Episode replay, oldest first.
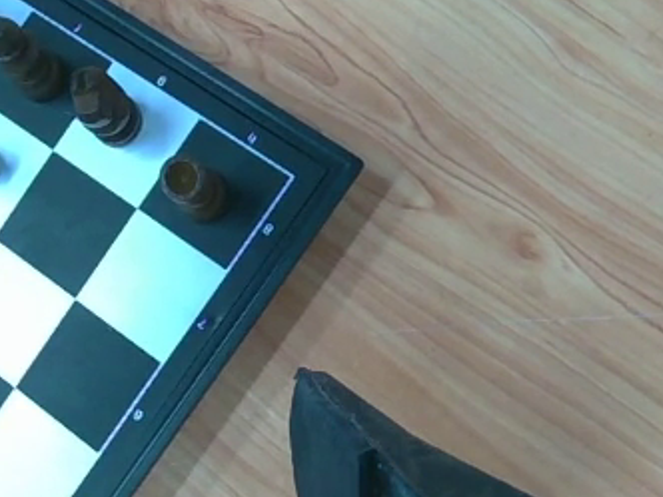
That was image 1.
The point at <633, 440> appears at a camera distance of 27.6 centimeters.
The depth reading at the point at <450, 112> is 29.0 centimeters.
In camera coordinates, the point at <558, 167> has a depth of 28.7 centimeters.
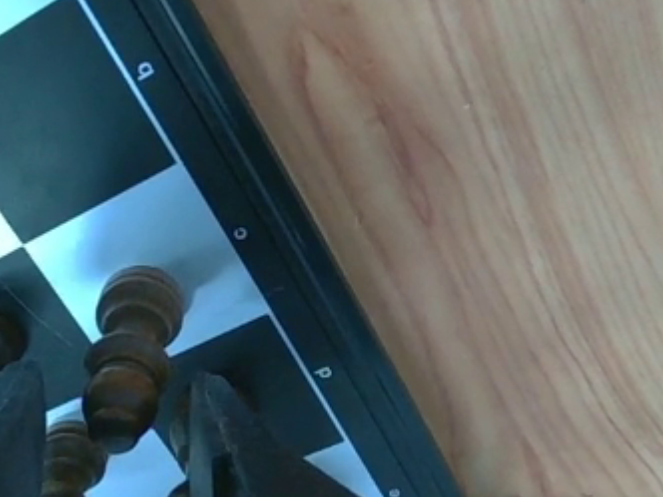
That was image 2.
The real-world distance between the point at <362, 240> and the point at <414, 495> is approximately 5.7 centimeters.
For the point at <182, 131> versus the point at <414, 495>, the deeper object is the point at <414, 495>.
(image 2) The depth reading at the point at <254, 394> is 17.9 centimeters.
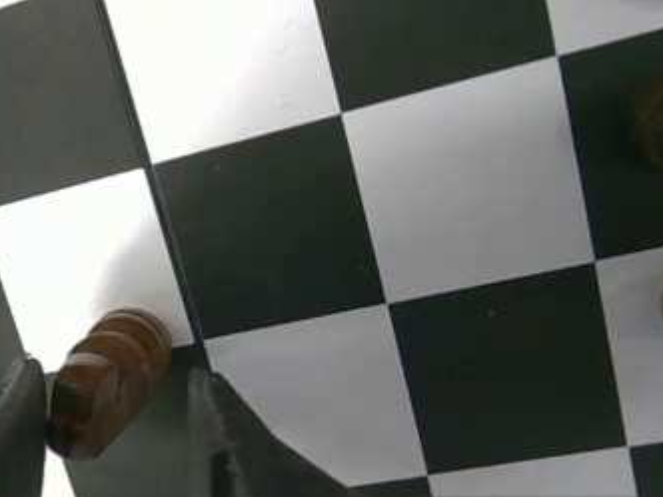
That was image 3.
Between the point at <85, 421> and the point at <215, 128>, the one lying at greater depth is the point at <215, 128>.
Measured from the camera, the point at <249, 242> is 16.0 centimeters away.
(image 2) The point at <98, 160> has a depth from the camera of 15.4 centimeters.
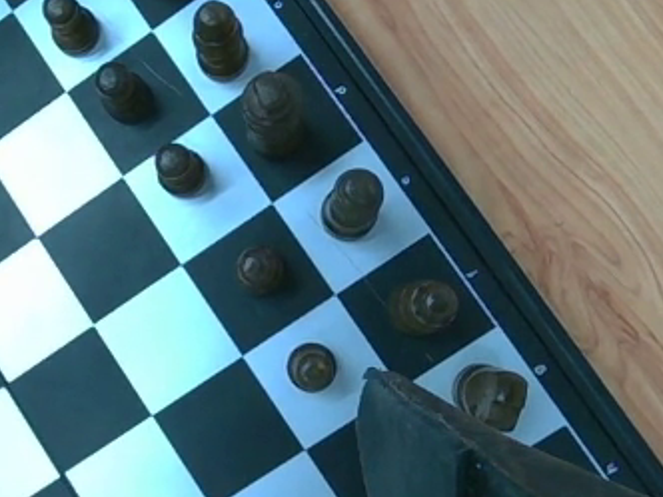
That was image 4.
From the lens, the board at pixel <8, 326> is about 27.3 centimeters away.
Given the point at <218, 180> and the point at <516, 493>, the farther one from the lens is the point at <218, 180>.
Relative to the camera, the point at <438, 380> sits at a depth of 27.8 centimeters.
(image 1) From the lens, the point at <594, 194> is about 28.6 centimeters away.
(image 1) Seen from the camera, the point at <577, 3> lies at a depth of 29.3 centimeters.
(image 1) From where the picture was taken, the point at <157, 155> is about 27.1 centimeters away.
